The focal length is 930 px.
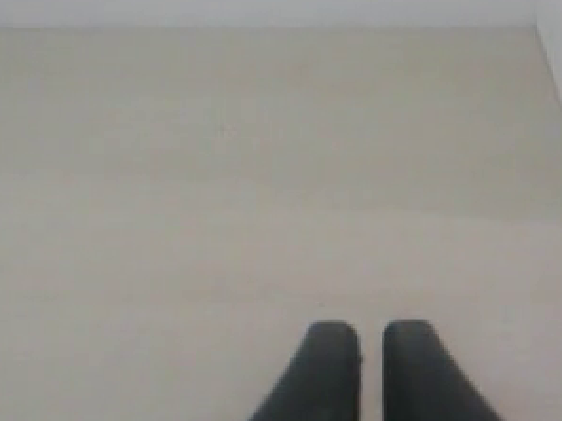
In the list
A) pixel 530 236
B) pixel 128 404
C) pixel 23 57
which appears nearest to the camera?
pixel 128 404

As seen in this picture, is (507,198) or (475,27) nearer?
(507,198)

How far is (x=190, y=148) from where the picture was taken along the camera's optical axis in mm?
542

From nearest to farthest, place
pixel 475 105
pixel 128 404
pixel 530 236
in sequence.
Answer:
pixel 128 404
pixel 530 236
pixel 475 105

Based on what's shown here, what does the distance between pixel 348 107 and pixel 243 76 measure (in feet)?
0.271

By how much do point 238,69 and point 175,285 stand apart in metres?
0.228

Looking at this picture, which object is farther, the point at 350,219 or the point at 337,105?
the point at 337,105

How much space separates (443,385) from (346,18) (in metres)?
0.597

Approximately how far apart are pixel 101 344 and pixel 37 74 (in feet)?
0.925

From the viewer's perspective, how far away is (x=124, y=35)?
685mm

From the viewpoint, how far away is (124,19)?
27.27 inches

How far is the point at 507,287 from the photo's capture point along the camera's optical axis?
0.420m

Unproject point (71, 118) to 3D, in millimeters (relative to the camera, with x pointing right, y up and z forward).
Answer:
(-126, 56, 581)

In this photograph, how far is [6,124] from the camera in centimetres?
58.1

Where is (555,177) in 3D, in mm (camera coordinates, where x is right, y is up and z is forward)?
(148, 18, 492)

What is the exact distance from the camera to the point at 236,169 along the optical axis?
0.521 m

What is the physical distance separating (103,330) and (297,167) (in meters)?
0.153

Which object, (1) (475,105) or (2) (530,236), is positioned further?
(1) (475,105)

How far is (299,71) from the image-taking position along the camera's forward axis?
2.038ft

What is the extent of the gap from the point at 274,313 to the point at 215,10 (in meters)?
0.327

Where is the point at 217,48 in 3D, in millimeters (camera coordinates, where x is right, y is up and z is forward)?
(-44, 114, 657)

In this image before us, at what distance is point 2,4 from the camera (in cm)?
69.7

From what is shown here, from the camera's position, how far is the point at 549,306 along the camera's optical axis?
0.406 metres
